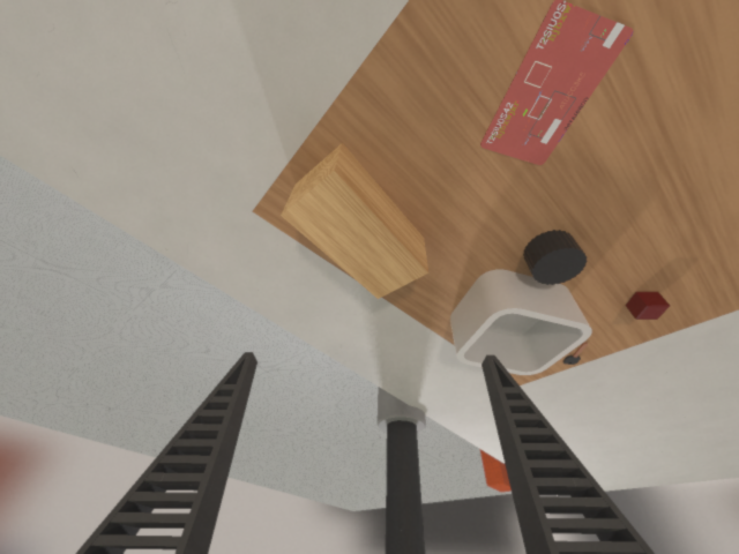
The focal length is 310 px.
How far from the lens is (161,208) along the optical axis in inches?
11.14

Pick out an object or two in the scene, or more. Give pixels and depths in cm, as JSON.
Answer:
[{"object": "cube", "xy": [647, 305], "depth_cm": 31.2}, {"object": "bin", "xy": [515, 331], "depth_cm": 38.0}, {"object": "key", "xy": [575, 356], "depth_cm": 41.1}, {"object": "block", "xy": [357, 224], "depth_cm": 22.7}, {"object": "card", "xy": [554, 81], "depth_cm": 20.0}, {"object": "cap", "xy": [554, 257], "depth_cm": 26.8}]

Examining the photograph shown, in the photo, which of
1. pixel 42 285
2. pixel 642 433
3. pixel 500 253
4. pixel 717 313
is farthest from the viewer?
pixel 42 285

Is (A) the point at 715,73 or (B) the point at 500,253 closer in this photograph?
(A) the point at 715,73

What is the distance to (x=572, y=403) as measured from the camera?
0.512 m

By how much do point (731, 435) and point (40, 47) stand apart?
3.487 ft

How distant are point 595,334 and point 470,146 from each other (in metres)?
0.305

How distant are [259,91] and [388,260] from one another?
0.498 feet

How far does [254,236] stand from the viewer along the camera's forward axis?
30.0 cm

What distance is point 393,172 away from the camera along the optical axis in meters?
0.249

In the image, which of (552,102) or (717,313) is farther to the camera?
(717,313)

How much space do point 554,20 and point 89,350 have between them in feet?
8.702

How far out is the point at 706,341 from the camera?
0.381 metres

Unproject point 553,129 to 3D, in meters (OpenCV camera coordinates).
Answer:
(0.132, -0.106, 0.220)

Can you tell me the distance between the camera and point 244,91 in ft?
0.700

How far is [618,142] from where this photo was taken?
0.225 metres

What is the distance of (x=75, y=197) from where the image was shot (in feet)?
0.917

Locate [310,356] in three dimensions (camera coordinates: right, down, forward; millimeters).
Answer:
(-362, 482, 1870)
